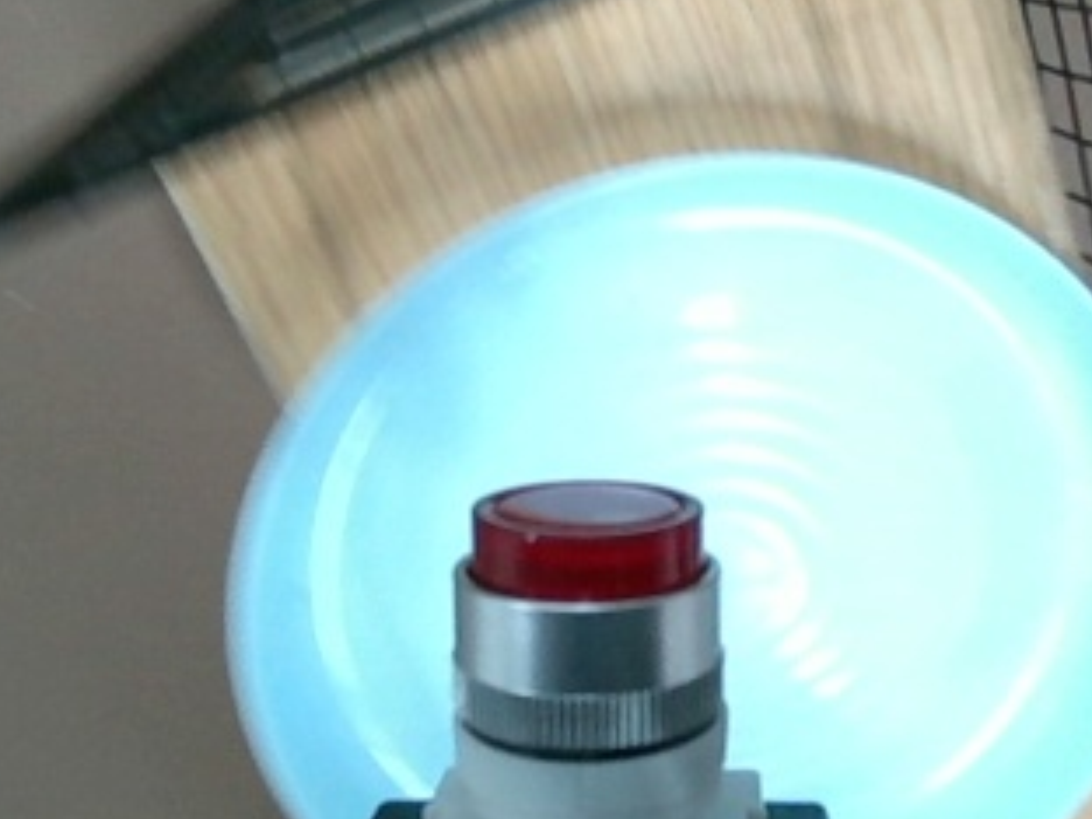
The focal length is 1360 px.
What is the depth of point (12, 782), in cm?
44.8
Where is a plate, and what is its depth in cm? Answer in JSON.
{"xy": [908, 418], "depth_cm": 26.9}
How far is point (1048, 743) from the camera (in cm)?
29.7
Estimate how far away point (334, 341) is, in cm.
24.9
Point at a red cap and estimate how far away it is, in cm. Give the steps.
Location: (558, 540)
Endpoints: (474, 540), (698, 540)
Size in pixels = 698 - 474 = 224 px
True size ≈ 2.2 cm
Depth = focal length * true size / size in pixels = 1360 * 2.2 / 224 = 13.4 cm
